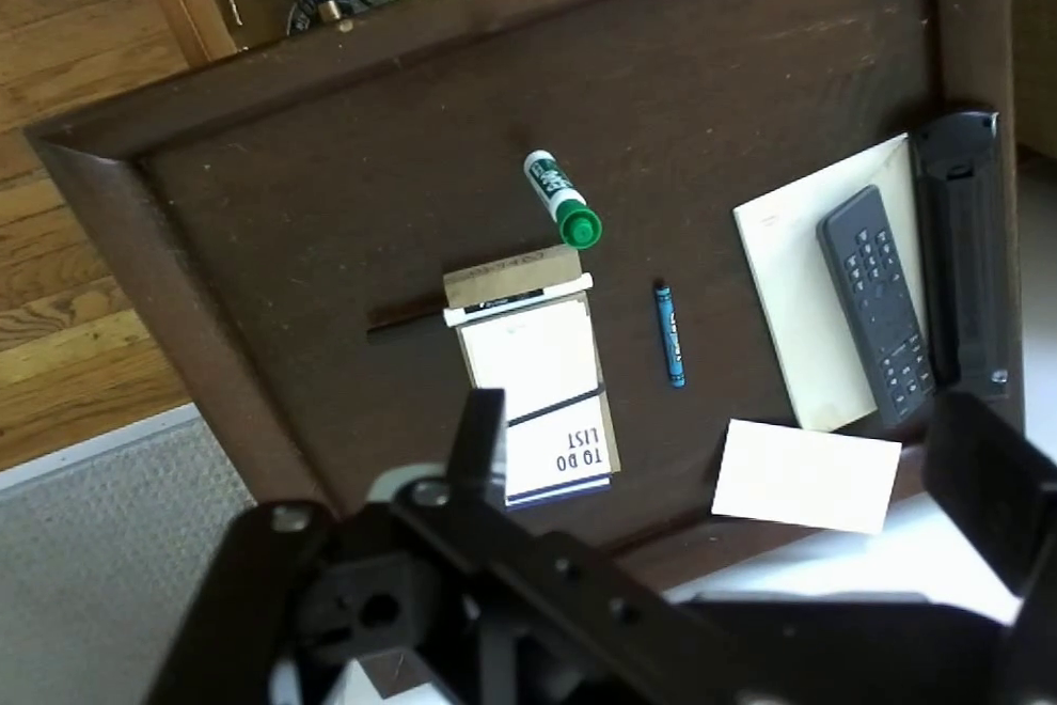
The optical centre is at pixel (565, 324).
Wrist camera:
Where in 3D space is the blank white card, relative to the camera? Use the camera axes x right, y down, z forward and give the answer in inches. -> [6.8, 4.3, 22.3]
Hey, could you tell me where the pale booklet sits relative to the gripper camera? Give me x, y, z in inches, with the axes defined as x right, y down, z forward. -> [5.7, -1.1, 19.8]
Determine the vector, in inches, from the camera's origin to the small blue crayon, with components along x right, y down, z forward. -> [2.7, 0.4, 19.9]
